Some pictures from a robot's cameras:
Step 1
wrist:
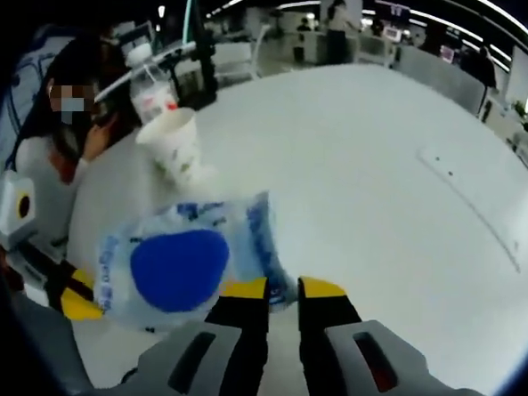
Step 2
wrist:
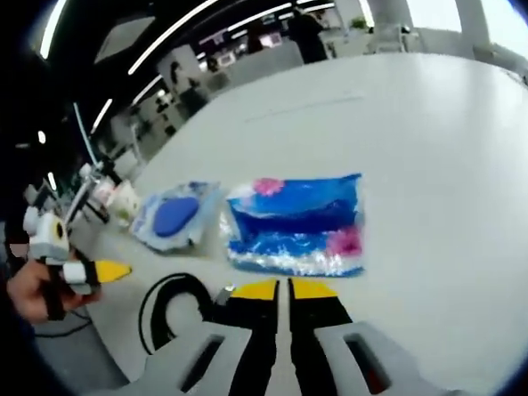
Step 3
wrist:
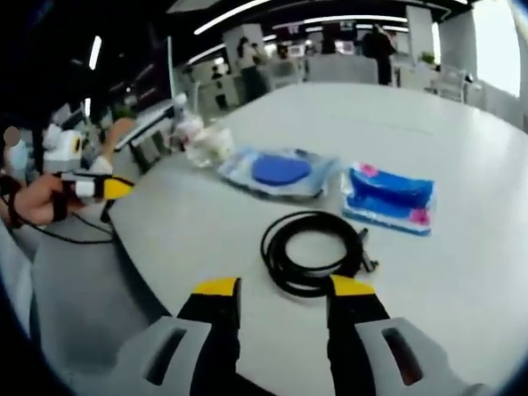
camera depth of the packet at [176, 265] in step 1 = 14.8 centimetres.
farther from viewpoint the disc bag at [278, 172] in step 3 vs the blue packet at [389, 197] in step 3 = The disc bag.
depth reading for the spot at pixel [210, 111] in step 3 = 381.3 centimetres.
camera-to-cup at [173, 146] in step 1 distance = 16.6 centimetres.
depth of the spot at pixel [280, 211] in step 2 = 17.0 centimetres.
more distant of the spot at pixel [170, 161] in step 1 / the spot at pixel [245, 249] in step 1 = The spot at pixel [170, 161] in step 1.
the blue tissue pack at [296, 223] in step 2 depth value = 16.4 centimetres.
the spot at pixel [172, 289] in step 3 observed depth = 20.5 centimetres.
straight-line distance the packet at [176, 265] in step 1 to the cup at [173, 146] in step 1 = 11.2 centimetres.
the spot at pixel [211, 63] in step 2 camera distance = 226.3 centimetres.
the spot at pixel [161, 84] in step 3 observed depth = 48.5 centimetres.
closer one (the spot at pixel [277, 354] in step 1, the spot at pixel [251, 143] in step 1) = The spot at pixel [277, 354] in step 1.
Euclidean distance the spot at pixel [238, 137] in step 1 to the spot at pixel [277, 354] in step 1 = 26.8 centimetres.
